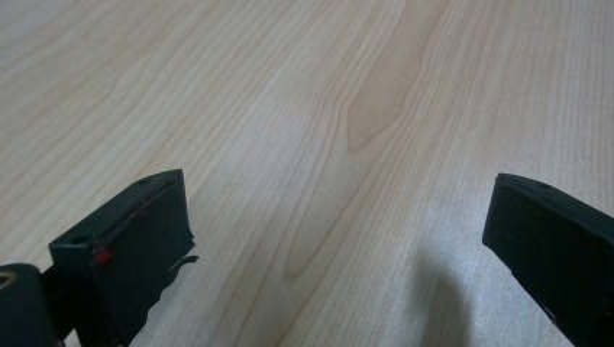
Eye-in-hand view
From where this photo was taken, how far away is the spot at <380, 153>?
135 mm.
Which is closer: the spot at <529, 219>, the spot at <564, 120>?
The spot at <529, 219>.
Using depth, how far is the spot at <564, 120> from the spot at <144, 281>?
173 mm.
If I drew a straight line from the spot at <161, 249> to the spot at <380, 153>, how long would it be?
93 mm.
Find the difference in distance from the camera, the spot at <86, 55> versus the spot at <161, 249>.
105 mm.
